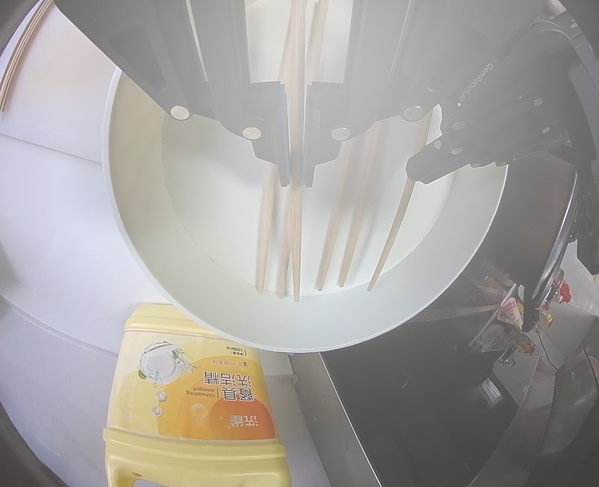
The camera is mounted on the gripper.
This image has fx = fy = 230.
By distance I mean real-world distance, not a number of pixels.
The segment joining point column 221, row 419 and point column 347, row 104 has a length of 192 millimeters.
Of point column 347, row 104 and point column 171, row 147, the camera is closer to point column 347, row 104.
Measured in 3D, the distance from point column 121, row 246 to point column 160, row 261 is 102 millimeters.
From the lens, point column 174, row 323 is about 177 millimeters away.
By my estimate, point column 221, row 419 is 114 millimeters from the camera.
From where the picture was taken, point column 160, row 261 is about 109 millimeters away.
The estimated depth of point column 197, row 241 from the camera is 158 millimeters.
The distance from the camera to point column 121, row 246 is 165 millimeters.
